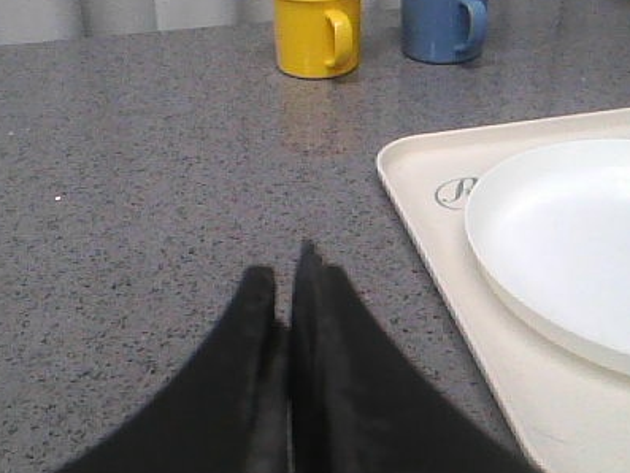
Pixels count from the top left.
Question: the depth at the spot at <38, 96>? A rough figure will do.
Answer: 600 mm

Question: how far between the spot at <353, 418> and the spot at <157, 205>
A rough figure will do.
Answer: 393 mm

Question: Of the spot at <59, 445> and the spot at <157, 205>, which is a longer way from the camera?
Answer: the spot at <157, 205>

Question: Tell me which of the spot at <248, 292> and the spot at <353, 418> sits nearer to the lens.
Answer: the spot at <353, 418>

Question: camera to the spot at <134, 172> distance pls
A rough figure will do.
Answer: 493 mm

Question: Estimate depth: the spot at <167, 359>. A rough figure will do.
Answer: 351 mm

